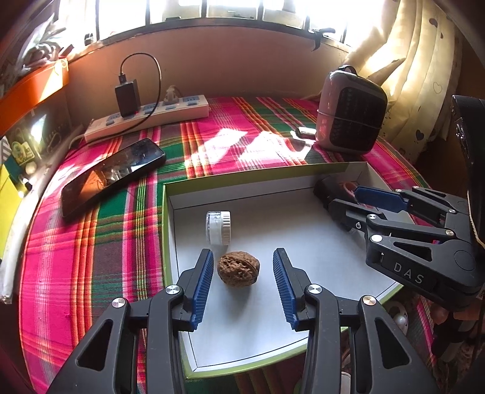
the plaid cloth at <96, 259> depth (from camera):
0.134m
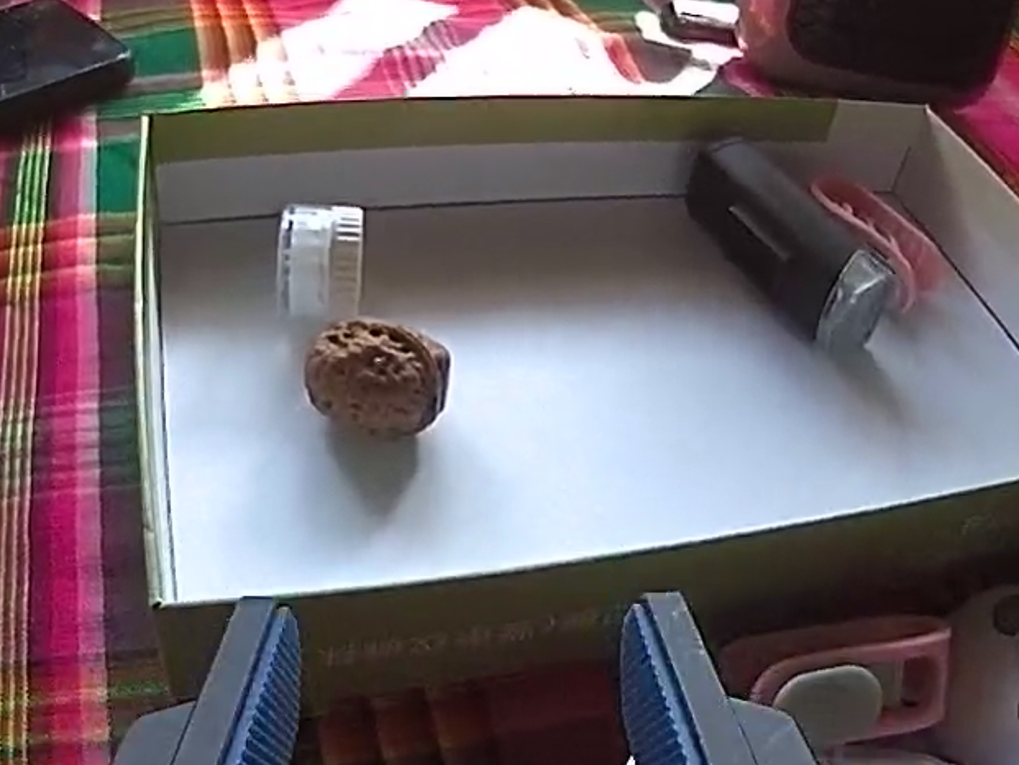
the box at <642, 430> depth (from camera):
0.227m
